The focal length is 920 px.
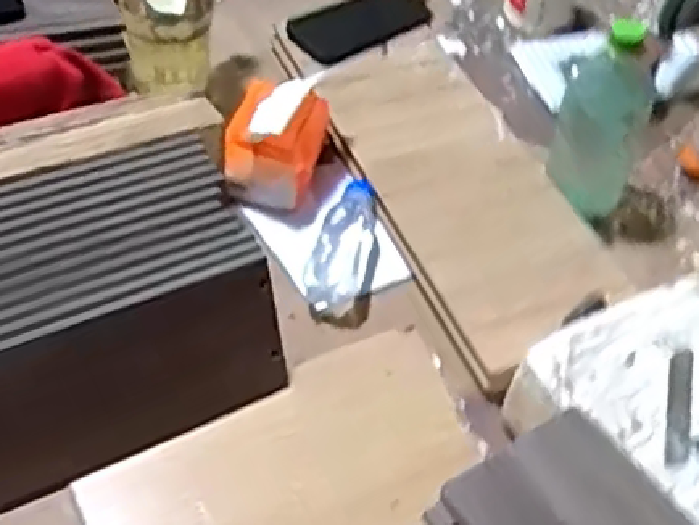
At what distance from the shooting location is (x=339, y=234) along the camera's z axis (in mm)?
879

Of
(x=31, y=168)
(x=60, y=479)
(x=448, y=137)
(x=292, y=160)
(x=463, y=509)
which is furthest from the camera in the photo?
(x=448, y=137)

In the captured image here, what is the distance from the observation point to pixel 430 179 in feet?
3.13

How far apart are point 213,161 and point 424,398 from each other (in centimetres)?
27.7

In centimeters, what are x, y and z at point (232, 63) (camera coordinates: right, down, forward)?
(-14.2, -24.1, 111.6)

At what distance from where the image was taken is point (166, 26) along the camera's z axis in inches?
39.14

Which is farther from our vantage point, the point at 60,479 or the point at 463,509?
the point at 60,479

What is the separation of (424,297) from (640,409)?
0.24 m

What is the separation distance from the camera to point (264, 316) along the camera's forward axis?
75.0 centimetres

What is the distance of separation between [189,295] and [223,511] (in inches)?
6.49

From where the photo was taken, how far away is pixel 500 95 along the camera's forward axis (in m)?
1.11

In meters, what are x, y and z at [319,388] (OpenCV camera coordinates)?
(-0.025, 0.108, 0.791)

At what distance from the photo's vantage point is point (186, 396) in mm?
740

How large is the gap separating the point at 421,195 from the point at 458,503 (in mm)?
434

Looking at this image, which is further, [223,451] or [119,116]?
[119,116]

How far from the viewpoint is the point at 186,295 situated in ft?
2.33

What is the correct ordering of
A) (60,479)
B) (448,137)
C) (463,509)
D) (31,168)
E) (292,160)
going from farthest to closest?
1. (448,137)
2. (292,160)
3. (31,168)
4. (60,479)
5. (463,509)

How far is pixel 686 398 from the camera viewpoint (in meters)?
0.69

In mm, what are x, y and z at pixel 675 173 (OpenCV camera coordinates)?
(354, -97, 1006)

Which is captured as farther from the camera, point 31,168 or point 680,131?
point 680,131

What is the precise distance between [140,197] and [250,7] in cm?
47.2

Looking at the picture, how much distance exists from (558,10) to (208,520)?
0.80 m

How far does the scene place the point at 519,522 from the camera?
1.786ft
